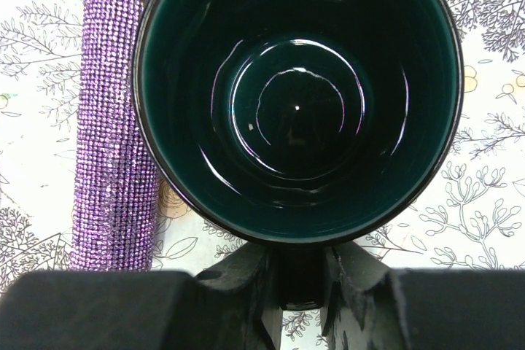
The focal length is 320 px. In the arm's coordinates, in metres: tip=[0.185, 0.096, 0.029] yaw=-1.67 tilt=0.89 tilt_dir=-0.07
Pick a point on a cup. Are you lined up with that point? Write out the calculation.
Cup: pixel (299, 94)
Spot straight below the gripper: (301, 217)
Offset right in the image ≈ 0.001 m
Offset up in the image ≈ 0.052 m
Image right, in the arm's axes = (cos(yaw), sin(yaw)) = (cos(-1.67), sin(-1.67)) = (-0.099, -0.995)
Image up, in the arm's axes = (-sin(yaw), cos(yaw)) = (0.995, -0.099)
Move = offset right * image right + offset up * image up = 0.001 * (-0.099, -0.995) + 0.052 * (0.995, -0.099) = (0.052, -0.006) m
Target = tip + move = (0.185, 0.096) + (0.052, -0.006) = (0.237, 0.090) m
Distance to move = sqrt(0.052^2 + (-0.006)^2) = 0.052 m
Lined up (within 0.02 m)? 0.052 >= 0.02, so no
